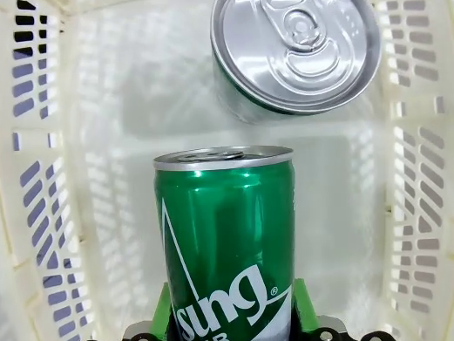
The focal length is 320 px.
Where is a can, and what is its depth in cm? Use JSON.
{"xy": [225, 198], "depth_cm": 9.5}
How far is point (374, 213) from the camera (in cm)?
22.7
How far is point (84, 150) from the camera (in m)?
0.21
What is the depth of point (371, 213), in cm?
22.7
